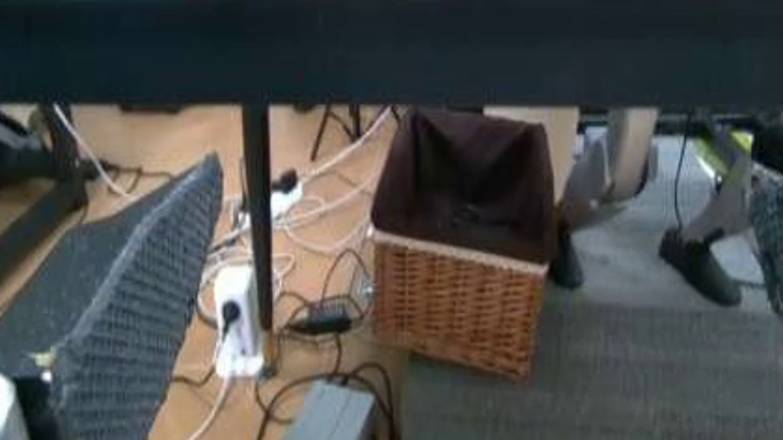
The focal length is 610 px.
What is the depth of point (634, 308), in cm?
123.7
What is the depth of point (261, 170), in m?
1.077
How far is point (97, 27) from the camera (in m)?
0.266
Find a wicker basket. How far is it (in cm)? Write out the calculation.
Location: (457, 304)
Edge pixels: (375, 290), (536, 323)
Size in pixels = sqrt((536 - 375)^2 + (323 - 290)^2) = 164 px
Actual size ≈ 28.7 cm
Depth = focal length * actual size / size in pixels = 610 * 28.7 / 164 = 106.8 cm
